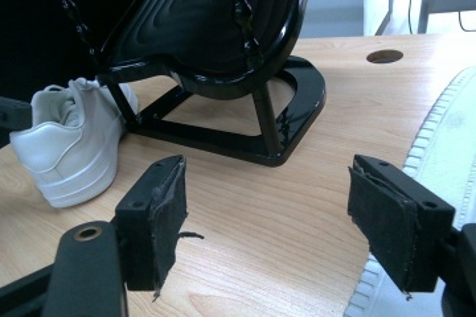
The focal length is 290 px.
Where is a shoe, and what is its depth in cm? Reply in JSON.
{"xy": [65, 148], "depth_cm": 30.4}
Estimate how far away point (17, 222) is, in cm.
33.7
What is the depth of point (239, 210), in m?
0.27
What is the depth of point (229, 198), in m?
0.28
